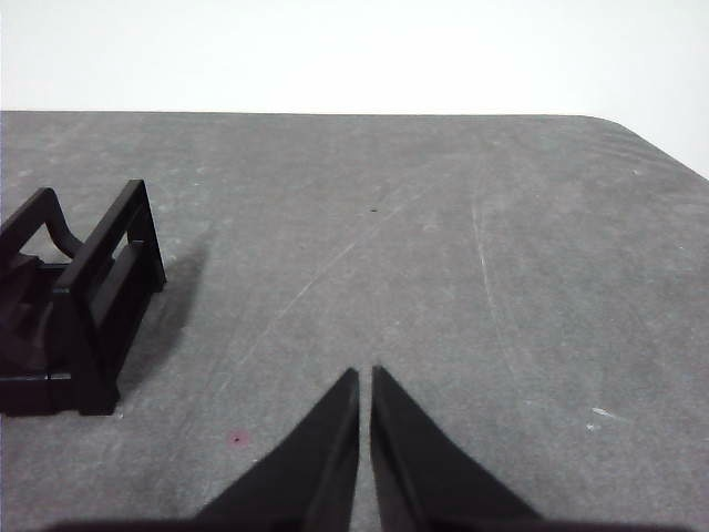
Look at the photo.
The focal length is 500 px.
Point (678,333) vs point (145,428): is the first one nearer the camera? Write 1 for yes and 0 for no. -> 0
Please tell me the depth of point (122,313) as seen from the camera. No need to be exact. -> 28 cm
Which is closer to the camera if you compare point (536,139) and the rack @ (73,305)? -> The rack @ (73,305)
Find the distance between point (327,204) and the camera. No need to be exact. -> 47 cm
